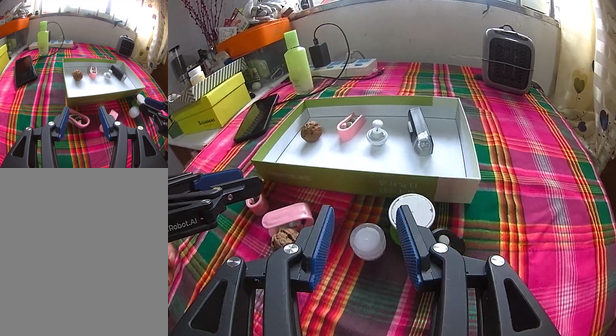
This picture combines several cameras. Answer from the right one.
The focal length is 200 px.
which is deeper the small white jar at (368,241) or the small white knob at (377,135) The small white knob sits farther back.
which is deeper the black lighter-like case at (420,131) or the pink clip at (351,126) The pink clip sits farther back.
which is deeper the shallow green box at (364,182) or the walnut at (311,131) The walnut sits farther back.
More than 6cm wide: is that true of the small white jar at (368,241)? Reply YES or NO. NO.
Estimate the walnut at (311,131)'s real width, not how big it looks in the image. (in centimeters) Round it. I'd say 3cm.
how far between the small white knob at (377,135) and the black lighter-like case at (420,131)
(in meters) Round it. Looks like 0.05m.
